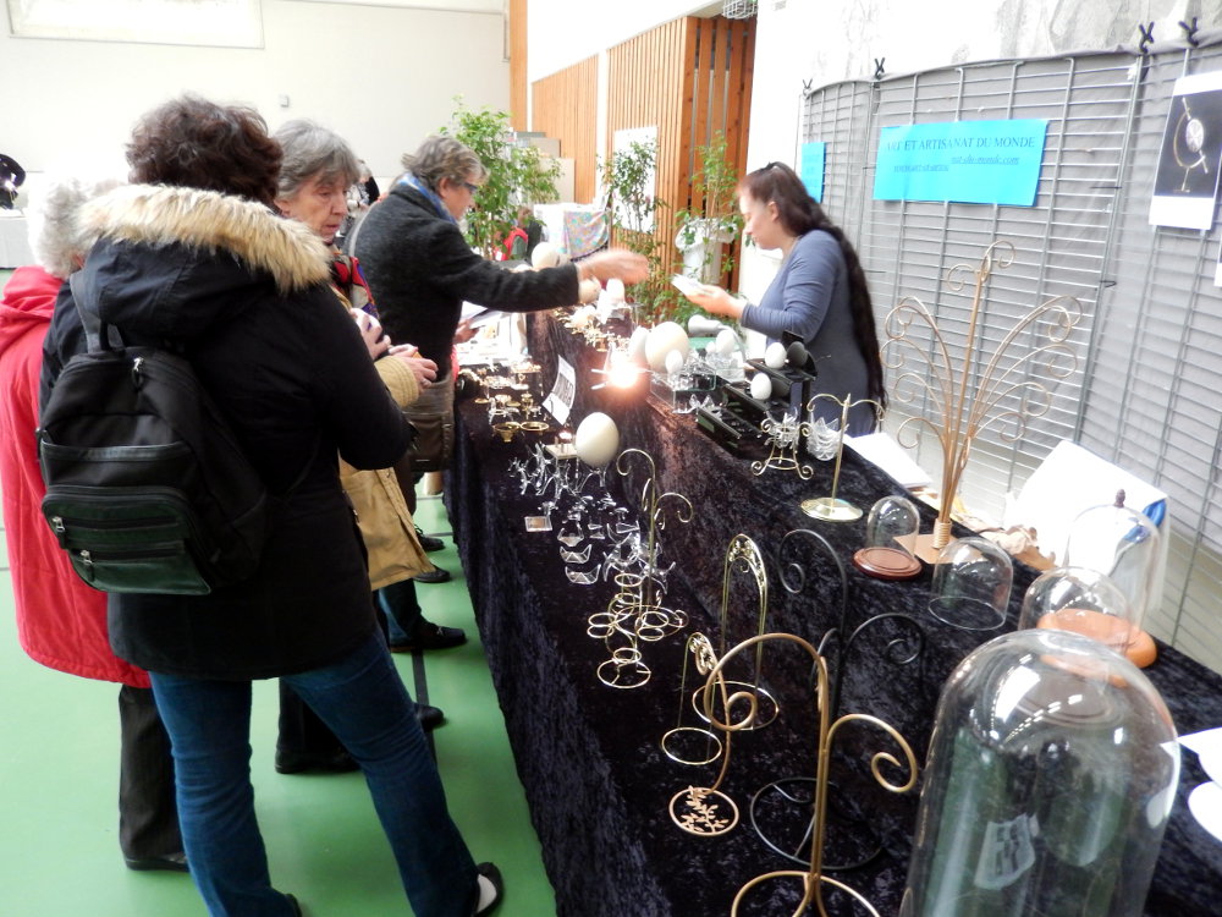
> Need to know how long the black backpack at column 146, row 473 is before moving on. Answer in cm. Number only.
39
> Could you tell me the width of the small glass cloche at column 1119, row 552 (cm)? Number only.
13
> I'm about to grab the black backpack at column 146, row 473. How wide is it (cm)? Number only.
24
> Longest side of the metal wire display stand at column 802, row 790 — how long (cm)? Number only.
38
